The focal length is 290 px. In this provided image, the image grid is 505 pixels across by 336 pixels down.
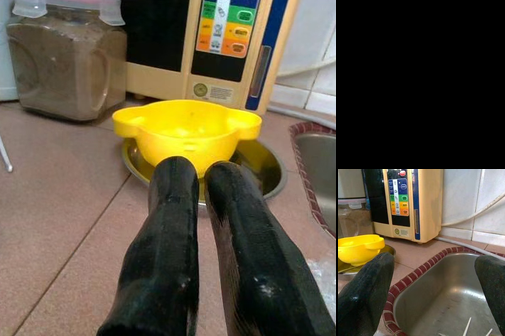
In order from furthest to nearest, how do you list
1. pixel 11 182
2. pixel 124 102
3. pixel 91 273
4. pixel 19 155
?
pixel 124 102 > pixel 19 155 > pixel 11 182 > pixel 91 273

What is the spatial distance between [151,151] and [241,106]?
20.0 cm

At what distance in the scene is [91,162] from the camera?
29.6cm

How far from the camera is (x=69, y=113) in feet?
1.135

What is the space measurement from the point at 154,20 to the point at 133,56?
0.177 feet

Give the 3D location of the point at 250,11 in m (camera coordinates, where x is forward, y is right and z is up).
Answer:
(0.338, 0.099, 0.189)

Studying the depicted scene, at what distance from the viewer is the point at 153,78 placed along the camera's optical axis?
0.403 m

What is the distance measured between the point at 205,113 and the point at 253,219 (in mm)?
257

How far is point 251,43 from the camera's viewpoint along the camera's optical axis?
35.5cm

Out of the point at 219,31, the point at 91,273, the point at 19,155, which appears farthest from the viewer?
the point at 219,31

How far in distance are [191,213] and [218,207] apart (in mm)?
12

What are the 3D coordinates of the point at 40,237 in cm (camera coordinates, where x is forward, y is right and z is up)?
(21.0, -9.1, -5.0)

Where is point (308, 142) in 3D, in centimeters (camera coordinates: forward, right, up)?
(46.0, 23.1, 4.1)

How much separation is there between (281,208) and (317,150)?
25.9 cm

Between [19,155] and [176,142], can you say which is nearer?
[176,142]

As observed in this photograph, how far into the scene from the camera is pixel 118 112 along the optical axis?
27.9 centimetres

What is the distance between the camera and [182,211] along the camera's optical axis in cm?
7.4

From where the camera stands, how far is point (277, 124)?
447 millimetres

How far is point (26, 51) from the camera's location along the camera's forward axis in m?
0.320

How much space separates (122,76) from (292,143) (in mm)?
252

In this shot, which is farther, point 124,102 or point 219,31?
point 124,102

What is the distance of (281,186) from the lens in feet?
0.821
